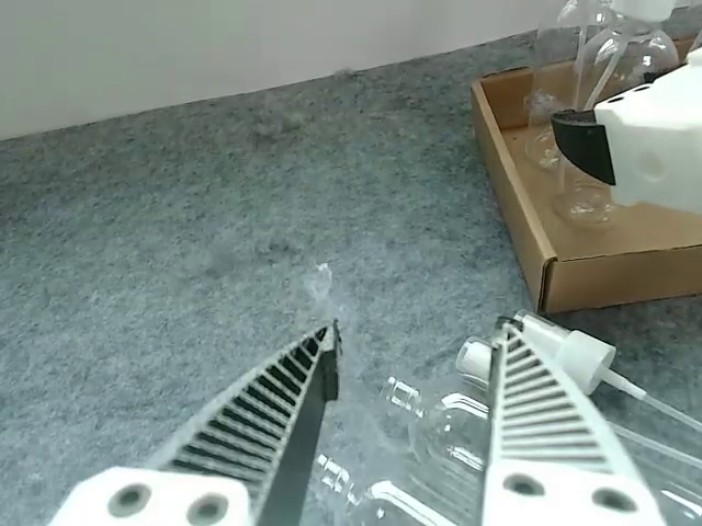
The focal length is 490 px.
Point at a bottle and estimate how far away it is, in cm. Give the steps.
Position in the image: (444, 415)
Edge pixels: (433, 380), (437, 465)
Span in the image = √((437 - 433)² + (465 - 380)²) = 85 px
Physical span ≈ 3.7 cm
Distance = focal length × physical span / span in the image = 490 × 3.7 / 85 = 21.3 cm
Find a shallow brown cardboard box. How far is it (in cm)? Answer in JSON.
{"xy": [647, 258], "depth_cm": 20.7}
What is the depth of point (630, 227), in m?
0.26
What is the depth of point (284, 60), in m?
0.42
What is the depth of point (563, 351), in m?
0.21
